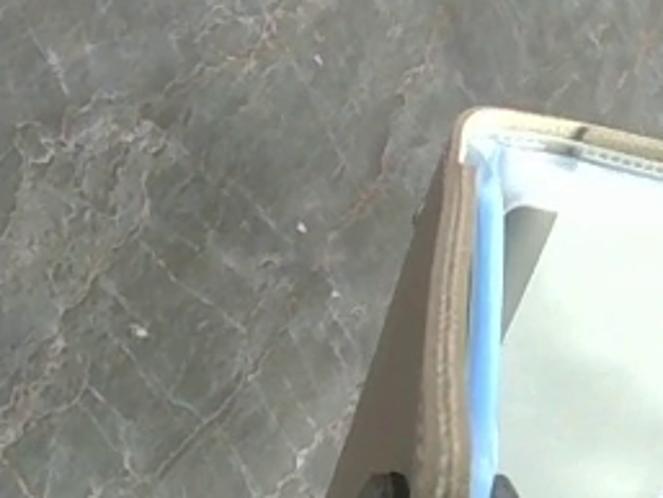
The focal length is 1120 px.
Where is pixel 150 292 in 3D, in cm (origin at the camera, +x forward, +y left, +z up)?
(30.1, 4.7, -1.2)

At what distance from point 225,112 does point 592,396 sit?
0.187m

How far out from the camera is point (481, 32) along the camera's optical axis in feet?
1.472

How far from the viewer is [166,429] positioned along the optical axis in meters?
0.298

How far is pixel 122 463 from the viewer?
0.937 ft

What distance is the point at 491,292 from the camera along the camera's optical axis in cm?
13.8

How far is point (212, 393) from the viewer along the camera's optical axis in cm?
31.2

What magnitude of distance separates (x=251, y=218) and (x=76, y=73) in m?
0.066

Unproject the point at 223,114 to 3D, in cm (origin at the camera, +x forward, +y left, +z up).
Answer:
(33.2, 3.0, 3.8)

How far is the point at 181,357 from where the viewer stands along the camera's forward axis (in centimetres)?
30.6

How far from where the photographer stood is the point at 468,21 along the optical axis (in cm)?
44.0

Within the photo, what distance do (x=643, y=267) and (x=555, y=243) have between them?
15 mm

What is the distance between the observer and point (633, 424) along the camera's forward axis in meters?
0.177

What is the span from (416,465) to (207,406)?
19.2cm

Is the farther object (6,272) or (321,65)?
(321,65)

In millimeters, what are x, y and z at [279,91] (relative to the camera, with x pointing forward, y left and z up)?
(352, 15, 47)

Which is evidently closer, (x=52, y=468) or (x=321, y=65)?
(x=52, y=468)

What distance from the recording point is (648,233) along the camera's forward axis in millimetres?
156

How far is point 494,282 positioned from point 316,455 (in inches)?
8.19

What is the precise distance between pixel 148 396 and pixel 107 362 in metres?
0.015
